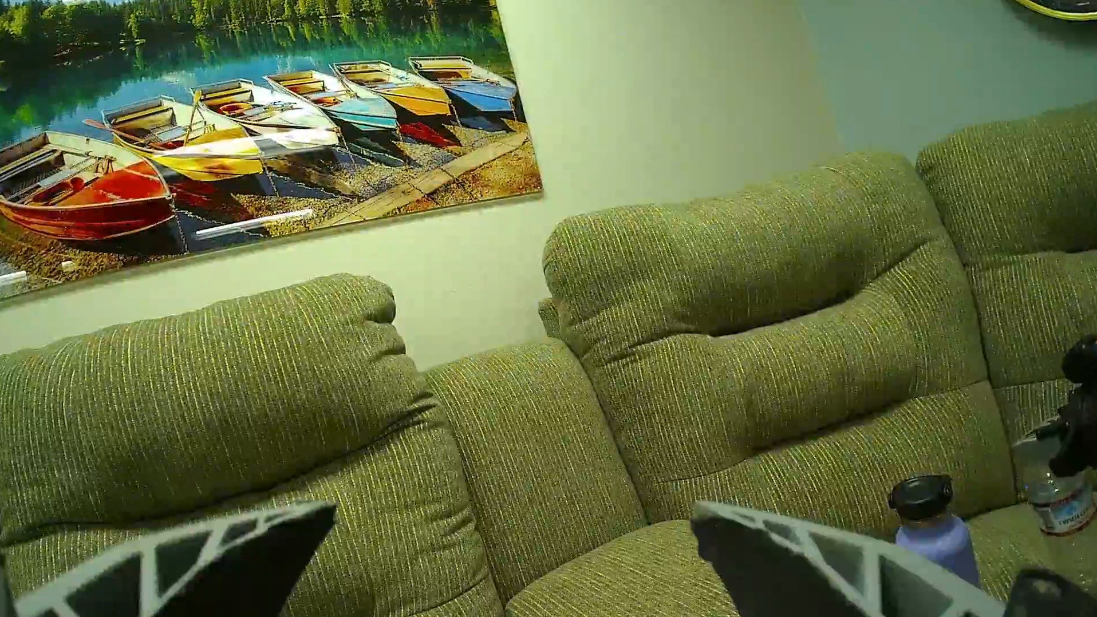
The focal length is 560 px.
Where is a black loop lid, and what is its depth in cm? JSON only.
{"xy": [919, 498], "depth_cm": 48.5}
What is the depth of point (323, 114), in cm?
110.3
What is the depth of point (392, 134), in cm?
115.7
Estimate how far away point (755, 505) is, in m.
0.83
